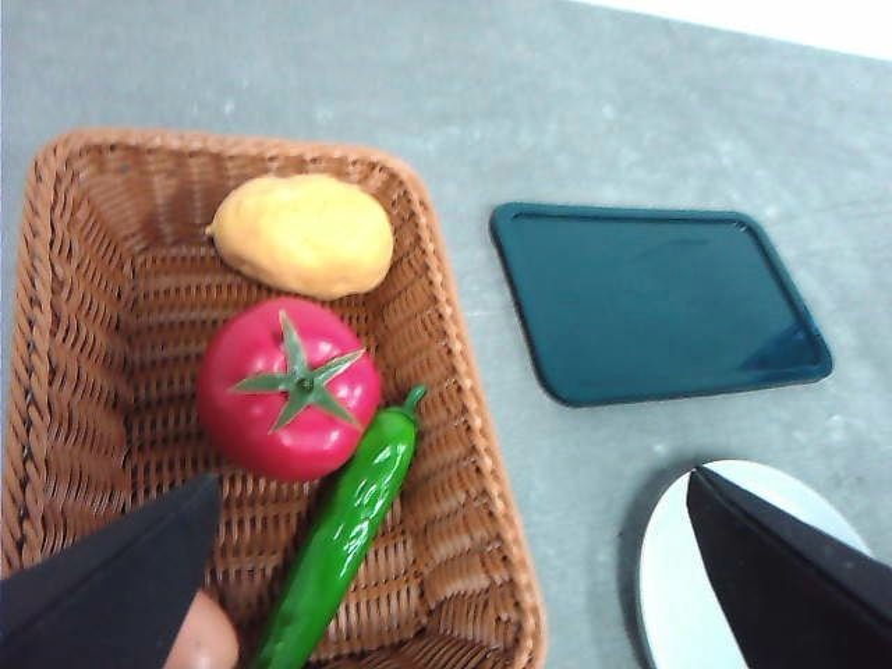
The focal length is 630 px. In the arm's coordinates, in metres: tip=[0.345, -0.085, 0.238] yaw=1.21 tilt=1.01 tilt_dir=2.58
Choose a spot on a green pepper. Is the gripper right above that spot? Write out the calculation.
Green pepper: pixel (342, 535)
Spot straight below the gripper: (320, 660)
Gap right in the image ≈ 0.000 m
Gap up in the image ≈ 0.045 m
Image right, in the arm's axes = (cos(yaw), sin(yaw)) = (cos(1.21), sin(1.21)) = (0.353, 0.936)
Image up, in the arm's axes = (-sin(yaw), cos(yaw)) = (-0.936, 0.353)
Move = gap right · image right + gap up · image up = 0.000 · (0.353, 0.936) + 0.045 · (-0.936, 0.353) = (-0.042, 0.016) m
Target = tip + move = (0.345, -0.085) + (-0.042, 0.016) = (0.303, -0.069) m
Length of the move = √((-0.042)² + 0.016²) = 0.045 m
Lined up (within 0.02 m)? 0.045 ≥ 0.02, so no
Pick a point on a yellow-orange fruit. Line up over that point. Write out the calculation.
Yellow-orange fruit: pixel (303, 234)
Spot straight below the gripper: (320, 660)
Gap right in the image ≈ -0.040 m
Gap up in the image ≈ 0.179 m
Image right, in the arm's axes = (cos(yaw), sin(yaw)) = (cos(1.21), sin(1.21)) = (0.353, 0.936)
Image up, in the arm's axes = (-sin(yaw), cos(yaw)) = (-0.936, 0.353)
Move = gap right · image right + gap up · image up = -0.040 · (0.353, 0.936) + 0.179 · (-0.936, 0.353) = (-0.182, 0.026) m
Target = tip + move = (0.345, -0.085) + (-0.182, 0.026) = (0.163, -0.059) m
Length of the move = √((-0.182)² + 0.026²) = 0.184 m
Lined up already (within 0.02 m)? 0.184 ≥ 0.02, so no
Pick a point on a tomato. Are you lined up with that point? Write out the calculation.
Tomato: pixel (289, 389)
Spot straight below the gripper: (320, 660)
Gap right in the image ≈ -0.034 m
Gap up in the image ≈ 0.089 m
Image right, in the arm's axes = (cos(yaw), sin(yaw)) = (cos(1.21), sin(1.21)) = (0.353, 0.936)
Image up, in the arm's axes = (-sin(yaw), cos(yaw)) = (-0.936, 0.353)
Move = gap right · image right + gap up · image up = -0.034 · (0.353, 0.936) + 0.089 · (-0.936, 0.353) = (-0.095, 0.000) m
Target = tip + move = (0.345, -0.085) + (-0.095, 0.000) = (0.250, -0.085) m
Length of the move = √((-0.095)² + 0.000²) = 0.095 m
Lined up (within 0.02 m)? 0.095 ≥ 0.02, so no
